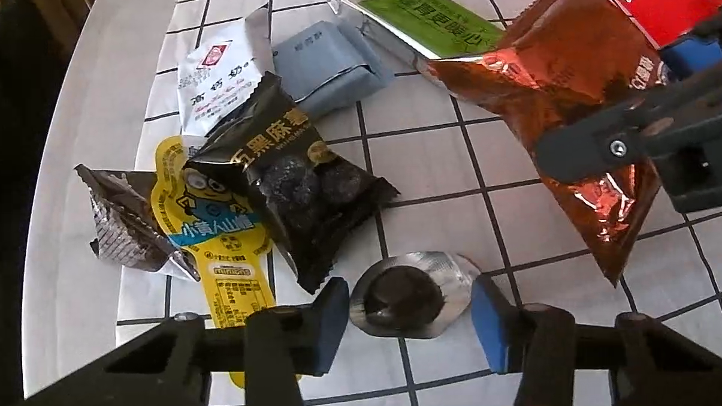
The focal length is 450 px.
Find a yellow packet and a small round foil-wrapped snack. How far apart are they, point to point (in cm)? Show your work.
Yellow packet: at (203, 217), depth ≈ 15.9 cm
Small round foil-wrapped snack: at (413, 294), depth ≈ 15.8 cm
Gap in the image plane ≈ 8.4 cm
Depth gap = 15.9 − 15.8 = 0.1 cm
Total distance = √(gap in the image plane² + depth gap²) = √(8.4² + 0.1²) = 8.4 cm
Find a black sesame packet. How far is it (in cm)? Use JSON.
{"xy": [310, 196], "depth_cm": 16.4}
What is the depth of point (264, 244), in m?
0.169
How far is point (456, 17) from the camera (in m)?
0.231
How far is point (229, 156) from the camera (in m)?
0.159
